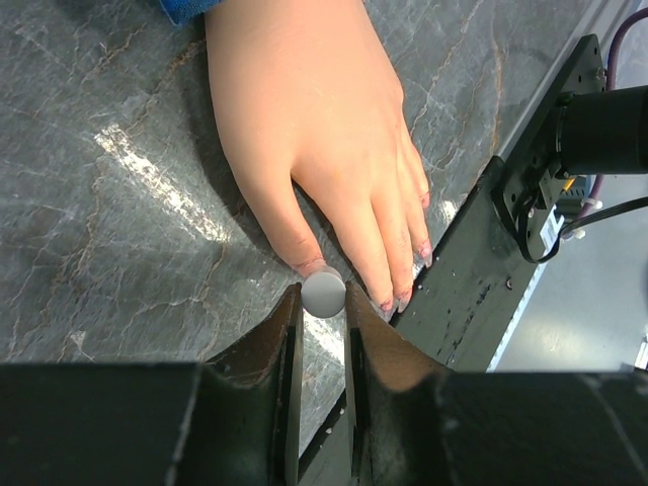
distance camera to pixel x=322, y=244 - 19.2cm
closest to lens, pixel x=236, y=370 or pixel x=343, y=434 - pixel x=236, y=370
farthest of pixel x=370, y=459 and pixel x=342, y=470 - pixel x=342, y=470
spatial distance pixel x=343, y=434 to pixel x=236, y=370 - 16.4cm
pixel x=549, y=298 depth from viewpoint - 36.7cm
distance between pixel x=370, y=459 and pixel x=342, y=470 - 17.4cm
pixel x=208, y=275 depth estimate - 15.7cm
